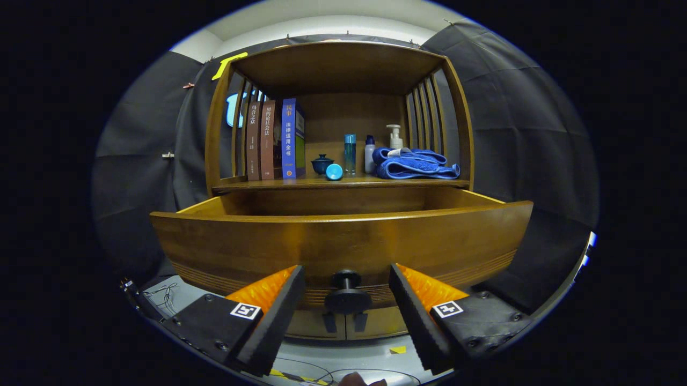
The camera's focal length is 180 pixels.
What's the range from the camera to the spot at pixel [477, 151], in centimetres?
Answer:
70.7 centimetres
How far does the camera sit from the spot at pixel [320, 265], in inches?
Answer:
5.9 inches
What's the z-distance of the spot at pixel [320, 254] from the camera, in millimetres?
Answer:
147 millimetres
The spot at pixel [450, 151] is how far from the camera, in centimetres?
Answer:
86.0 centimetres
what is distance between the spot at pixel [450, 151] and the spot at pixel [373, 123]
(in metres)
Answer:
0.559 metres
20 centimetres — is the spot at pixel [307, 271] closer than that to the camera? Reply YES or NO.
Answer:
YES
